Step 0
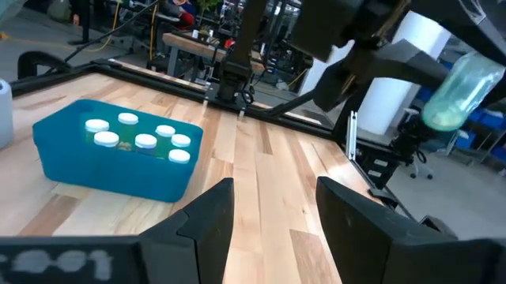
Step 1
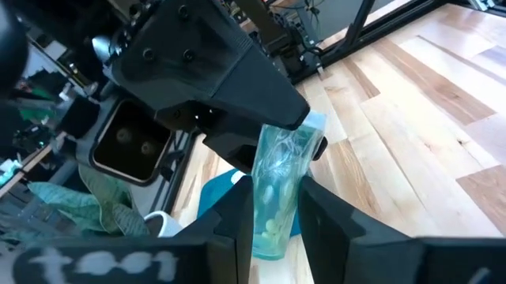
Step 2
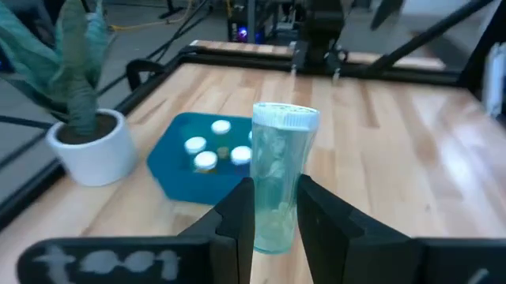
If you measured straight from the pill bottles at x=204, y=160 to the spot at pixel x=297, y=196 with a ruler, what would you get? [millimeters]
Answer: 239
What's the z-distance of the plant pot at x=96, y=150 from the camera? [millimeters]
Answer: 334
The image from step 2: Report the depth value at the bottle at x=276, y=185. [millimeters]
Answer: 105
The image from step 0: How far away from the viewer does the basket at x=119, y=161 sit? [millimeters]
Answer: 300
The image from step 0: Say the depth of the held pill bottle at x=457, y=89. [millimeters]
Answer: 190
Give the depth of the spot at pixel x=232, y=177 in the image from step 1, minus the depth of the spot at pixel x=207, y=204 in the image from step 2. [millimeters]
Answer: 80
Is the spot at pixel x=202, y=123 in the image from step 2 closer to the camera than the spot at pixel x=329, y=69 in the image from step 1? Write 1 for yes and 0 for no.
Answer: 1
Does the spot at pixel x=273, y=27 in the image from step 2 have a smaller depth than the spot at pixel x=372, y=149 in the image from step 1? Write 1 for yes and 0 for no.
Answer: 0
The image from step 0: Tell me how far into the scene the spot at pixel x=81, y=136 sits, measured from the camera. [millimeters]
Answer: 390
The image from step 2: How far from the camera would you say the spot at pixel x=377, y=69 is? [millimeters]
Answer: 646
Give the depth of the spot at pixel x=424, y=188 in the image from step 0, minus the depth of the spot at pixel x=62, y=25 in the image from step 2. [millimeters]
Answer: 2621
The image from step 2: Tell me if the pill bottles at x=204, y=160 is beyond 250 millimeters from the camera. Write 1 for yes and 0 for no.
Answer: 1
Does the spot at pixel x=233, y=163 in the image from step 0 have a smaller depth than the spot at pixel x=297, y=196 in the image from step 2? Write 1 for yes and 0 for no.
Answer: 0
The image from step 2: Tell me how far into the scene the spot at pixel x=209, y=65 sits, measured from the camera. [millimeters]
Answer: 716
